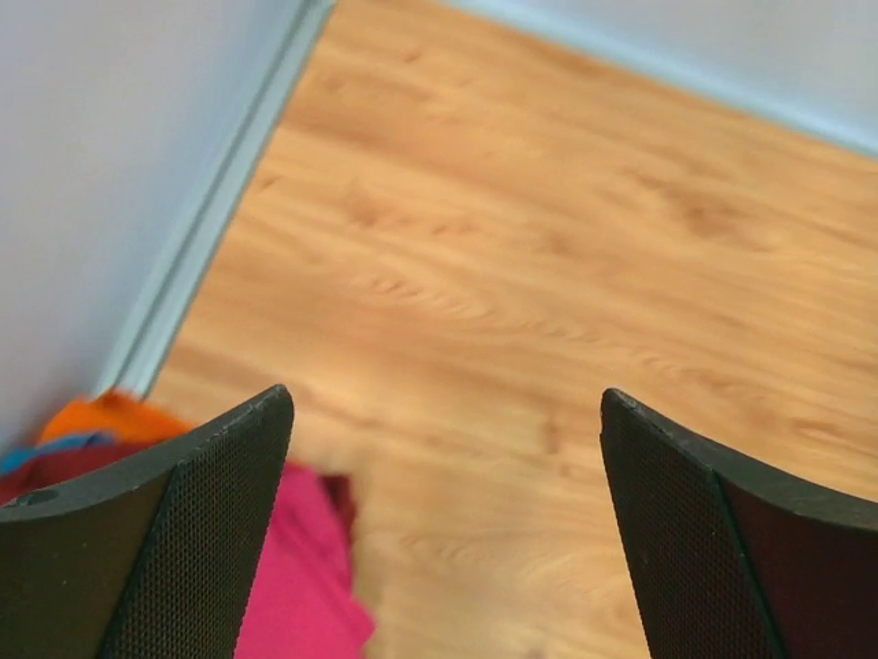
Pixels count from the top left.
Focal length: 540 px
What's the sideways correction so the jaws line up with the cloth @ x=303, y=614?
Left: 8.5 cm.
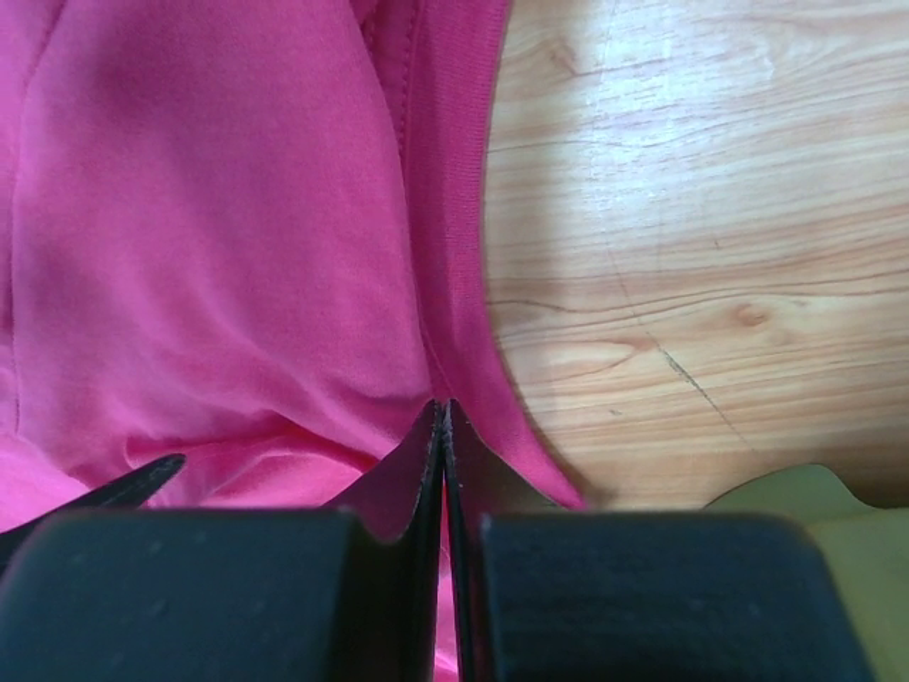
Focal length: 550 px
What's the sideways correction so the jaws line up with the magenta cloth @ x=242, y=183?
Left: 4.7 cm.
